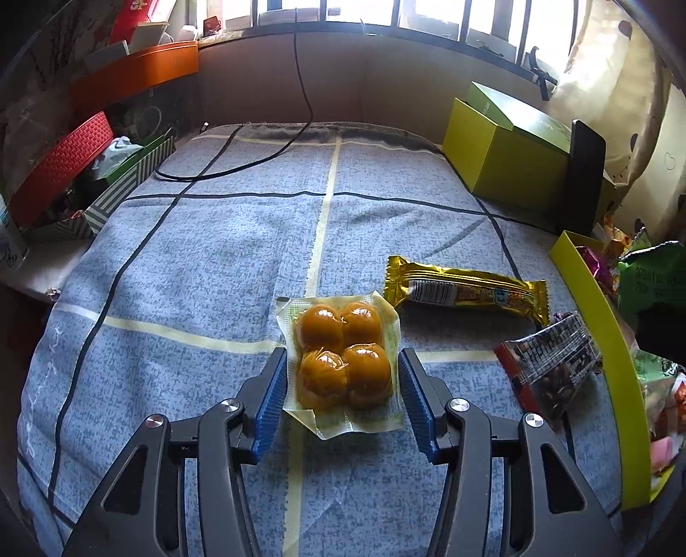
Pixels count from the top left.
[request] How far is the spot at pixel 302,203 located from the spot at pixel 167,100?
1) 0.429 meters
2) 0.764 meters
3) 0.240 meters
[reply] 1
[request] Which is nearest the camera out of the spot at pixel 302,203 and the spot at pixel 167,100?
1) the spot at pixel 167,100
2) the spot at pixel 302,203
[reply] 2
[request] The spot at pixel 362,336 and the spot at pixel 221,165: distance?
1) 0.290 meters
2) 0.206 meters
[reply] 1
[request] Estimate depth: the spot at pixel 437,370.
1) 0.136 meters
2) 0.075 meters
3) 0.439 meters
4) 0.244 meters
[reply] 1
